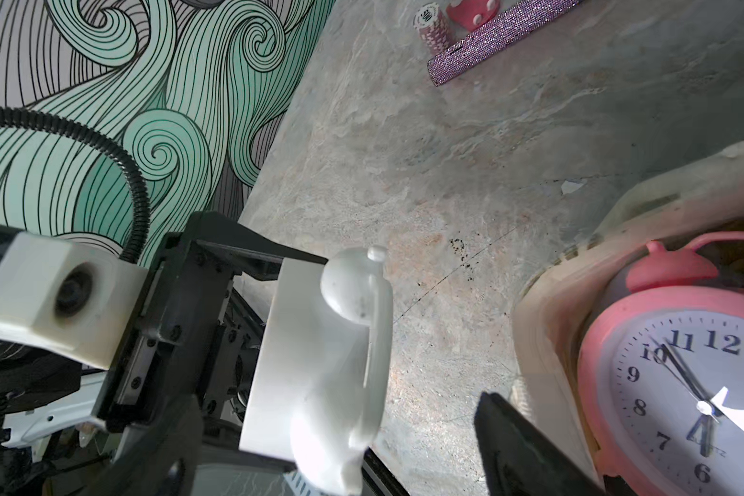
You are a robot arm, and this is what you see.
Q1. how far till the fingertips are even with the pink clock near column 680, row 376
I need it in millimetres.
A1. 51 millimetres.

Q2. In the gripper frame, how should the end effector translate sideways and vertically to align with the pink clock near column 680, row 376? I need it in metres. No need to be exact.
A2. 0.17 metres to the right, 0.04 metres down.

